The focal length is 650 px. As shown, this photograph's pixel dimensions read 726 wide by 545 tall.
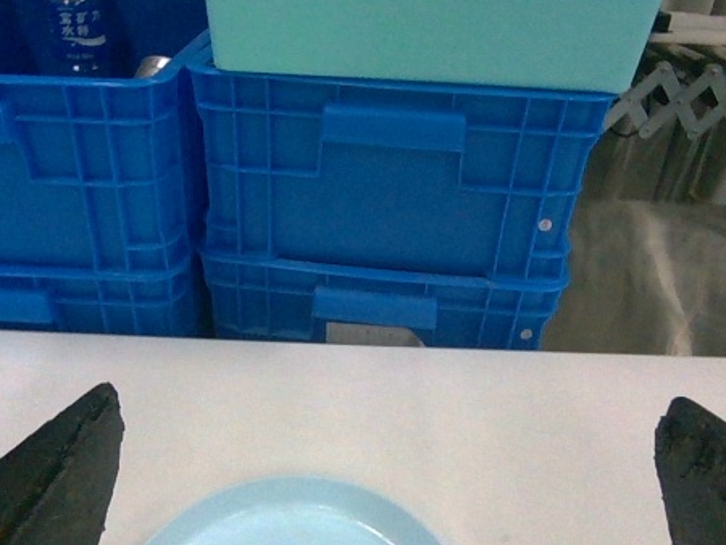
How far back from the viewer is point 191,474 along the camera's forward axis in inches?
16.06

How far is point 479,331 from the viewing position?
566mm

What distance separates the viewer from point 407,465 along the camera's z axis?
0.432m

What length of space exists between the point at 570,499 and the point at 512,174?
0.230 m

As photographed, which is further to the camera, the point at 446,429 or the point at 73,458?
the point at 446,429

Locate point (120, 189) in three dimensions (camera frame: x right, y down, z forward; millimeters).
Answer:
(-178, -61, 466)

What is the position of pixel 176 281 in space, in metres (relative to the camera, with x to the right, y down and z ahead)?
(-0.153, 0.007, 0.524)

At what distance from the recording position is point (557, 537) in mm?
390

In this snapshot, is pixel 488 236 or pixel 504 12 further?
pixel 488 236

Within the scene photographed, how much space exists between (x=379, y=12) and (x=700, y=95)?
3.966 feet

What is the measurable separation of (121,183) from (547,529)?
0.367 m

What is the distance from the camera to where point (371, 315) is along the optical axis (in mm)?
550

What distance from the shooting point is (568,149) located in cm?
48.4

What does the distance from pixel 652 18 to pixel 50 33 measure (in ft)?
2.245

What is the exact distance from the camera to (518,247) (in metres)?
0.528

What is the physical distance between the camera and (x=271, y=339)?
1.905 ft

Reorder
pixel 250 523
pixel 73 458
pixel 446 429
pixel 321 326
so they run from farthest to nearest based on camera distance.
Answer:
1. pixel 321 326
2. pixel 446 429
3. pixel 250 523
4. pixel 73 458

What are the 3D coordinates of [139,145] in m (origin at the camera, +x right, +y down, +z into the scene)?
(-0.160, -0.091, 0.453)

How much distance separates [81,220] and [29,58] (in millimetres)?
438

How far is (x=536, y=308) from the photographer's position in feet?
1.820

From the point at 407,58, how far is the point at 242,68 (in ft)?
0.379

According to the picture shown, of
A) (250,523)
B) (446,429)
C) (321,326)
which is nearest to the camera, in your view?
(250,523)

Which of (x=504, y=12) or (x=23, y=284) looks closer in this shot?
(x=504, y=12)
